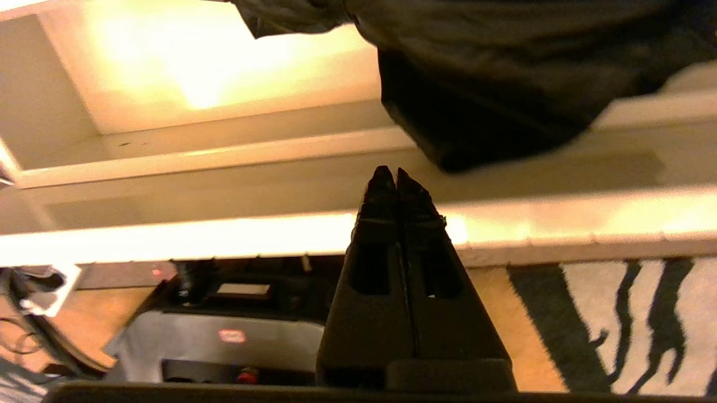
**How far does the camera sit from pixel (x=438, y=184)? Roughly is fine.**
Roughly 6 in

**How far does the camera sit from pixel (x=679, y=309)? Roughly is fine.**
Roughly 23 in

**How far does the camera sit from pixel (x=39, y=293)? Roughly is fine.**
Roughly 31 in

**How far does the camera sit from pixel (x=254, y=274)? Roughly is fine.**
Roughly 19 in

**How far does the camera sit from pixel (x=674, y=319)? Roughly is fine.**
Roughly 24 in

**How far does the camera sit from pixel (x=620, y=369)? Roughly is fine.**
Roughly 27 in

